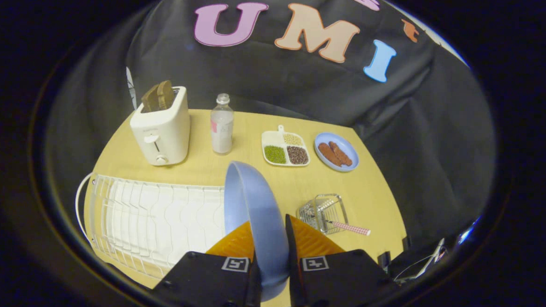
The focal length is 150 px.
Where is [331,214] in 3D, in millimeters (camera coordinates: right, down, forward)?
(164, 197, 376)

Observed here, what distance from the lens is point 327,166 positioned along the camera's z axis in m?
0.512

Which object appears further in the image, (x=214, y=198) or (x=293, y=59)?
(x=293, y=59)

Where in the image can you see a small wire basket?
(324, 212)

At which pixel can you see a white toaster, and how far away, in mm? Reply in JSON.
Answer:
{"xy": [161, 128], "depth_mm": 278}

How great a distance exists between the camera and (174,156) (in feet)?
1.151

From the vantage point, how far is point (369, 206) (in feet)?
1.382

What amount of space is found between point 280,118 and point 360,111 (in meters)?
0.466

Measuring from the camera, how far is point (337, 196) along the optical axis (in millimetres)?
308

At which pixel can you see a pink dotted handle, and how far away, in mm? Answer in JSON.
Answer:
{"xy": [350, 228], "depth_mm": 227}

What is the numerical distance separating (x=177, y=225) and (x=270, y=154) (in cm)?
34.7

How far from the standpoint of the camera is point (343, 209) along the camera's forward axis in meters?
0.291

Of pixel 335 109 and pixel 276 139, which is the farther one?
pixel 335 109

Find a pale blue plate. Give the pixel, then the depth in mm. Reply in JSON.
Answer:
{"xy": [254, 203], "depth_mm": 99}

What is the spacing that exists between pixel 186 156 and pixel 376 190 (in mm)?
693

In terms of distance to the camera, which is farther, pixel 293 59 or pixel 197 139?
pixel 293 59

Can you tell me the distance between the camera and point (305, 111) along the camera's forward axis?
0.773 metres

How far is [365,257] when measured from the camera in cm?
5.2

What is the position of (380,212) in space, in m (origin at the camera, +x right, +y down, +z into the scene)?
(0.387, 0.243, 0.411)

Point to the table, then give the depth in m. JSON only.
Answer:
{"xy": [380, 194], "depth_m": 0.475}

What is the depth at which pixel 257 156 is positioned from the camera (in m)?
0.471

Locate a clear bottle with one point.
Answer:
(221, 124)

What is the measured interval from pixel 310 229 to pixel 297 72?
0.712m
